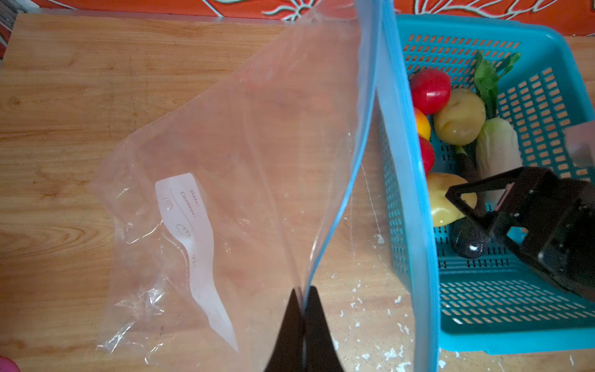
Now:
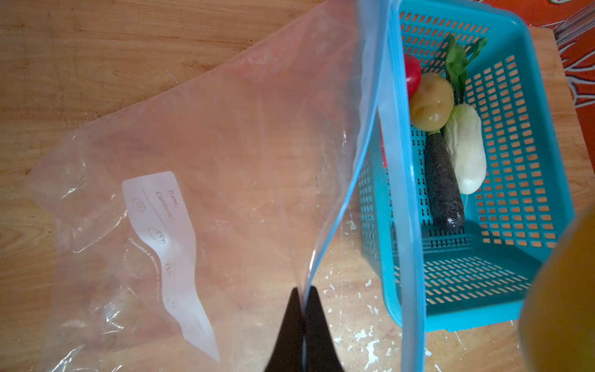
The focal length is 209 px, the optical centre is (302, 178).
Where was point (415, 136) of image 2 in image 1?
[445, 151]
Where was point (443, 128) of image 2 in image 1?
[475, 143]
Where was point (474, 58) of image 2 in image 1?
[507, 73]
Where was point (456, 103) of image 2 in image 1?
[489, 117]
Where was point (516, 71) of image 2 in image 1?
[555, 83]
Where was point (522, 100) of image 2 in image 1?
[565, 113]
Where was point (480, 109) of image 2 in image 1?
[516, 123]
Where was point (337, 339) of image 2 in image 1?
[364, 356]
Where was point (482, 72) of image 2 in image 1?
[517, 85]
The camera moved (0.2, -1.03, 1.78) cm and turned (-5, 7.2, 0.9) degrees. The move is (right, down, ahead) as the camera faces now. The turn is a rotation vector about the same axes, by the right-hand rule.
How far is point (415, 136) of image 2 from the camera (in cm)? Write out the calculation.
Match in image 1: (445, 151)
Lens distortion: small
Corrected for the turn = (445, 151) rotated by (5, -7.2, -0.9) degrees = (411, 133)
Parallax in x = 411 - 415 = -4 px, too small to triangulate
Depth by eye ~ 34.7 cm
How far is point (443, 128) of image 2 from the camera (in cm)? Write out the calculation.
Match in image 1: (475, 143)
Lens distortion: small
Corrected for the turn = (475, 143) rotated by (5, -7.2, -0.9) degrees = (437, 126)
Parallax in x = 437 - 443 = -6 px, too small to triangulate
Depth by eye ~ 33.5 cm
